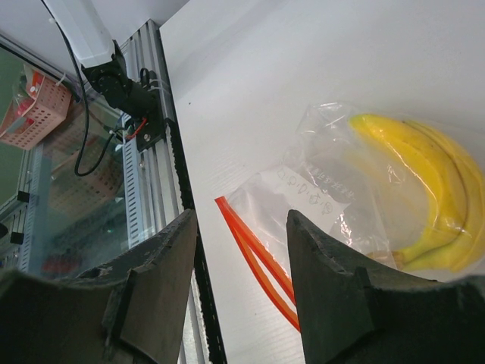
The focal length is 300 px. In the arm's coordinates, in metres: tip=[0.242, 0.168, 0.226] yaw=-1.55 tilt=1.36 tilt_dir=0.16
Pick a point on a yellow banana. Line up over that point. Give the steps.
Yellow banana: pixel (465, 249)
Going straight down, the gripper lands at: (351, 267)
Error right in the image ≈ 0.100 m
Error up in the image ≈ 0.000 m
Image right, in the arm's axes = (cos(yaw), sin(yaw)) = (cos(-1.55), sin(-1.55)) = (0.021, -1.000)
Image up, in the arm's axes = (-sin(yaw), cos(yaw)) = (1.000, 0.021)
Move = error right × image right + error up × image up = 0.100 × (0.021, -1.000) + 0.000 × (1.000, 0.021) = (0.002, -0.100) m
Goal = tip + move = (0.242, 0.168) + (0.002, -0.100) = (0.244, 0.068) m
Length of the move = √(0.002² + (-0.100)²) = 0.100 m
Lined up to begin with (within 0.02 m)? 0.100 ≥ 0.02, so no
